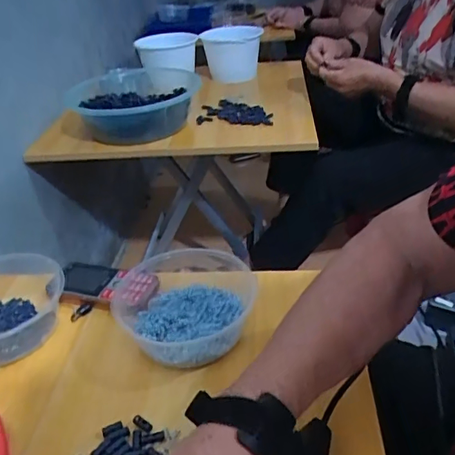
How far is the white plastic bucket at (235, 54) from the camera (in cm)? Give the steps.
Endpoints: (199, 35), (262, 35)
Actual size ≈ 15.6 cm
Apparent size = 262 - 199 = 63 px
Focal length ≈ 470 px
Distance = focal length * actual size / apparent size = 470 * 15.6 / 63 = 116.4 cm
